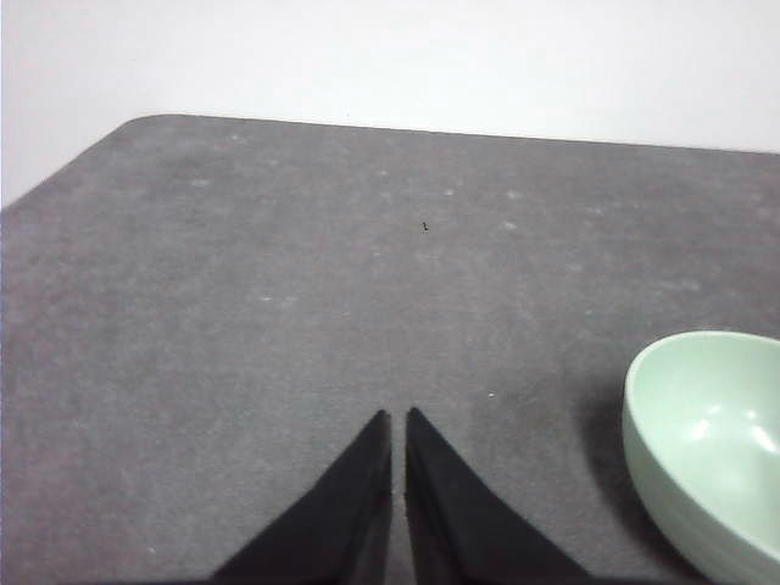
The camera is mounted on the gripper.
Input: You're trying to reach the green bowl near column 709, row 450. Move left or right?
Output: right
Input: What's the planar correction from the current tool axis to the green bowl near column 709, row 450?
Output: 5.9 in to the right; 3.8 in down
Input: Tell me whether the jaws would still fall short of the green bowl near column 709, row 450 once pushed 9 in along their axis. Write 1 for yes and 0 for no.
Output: 0
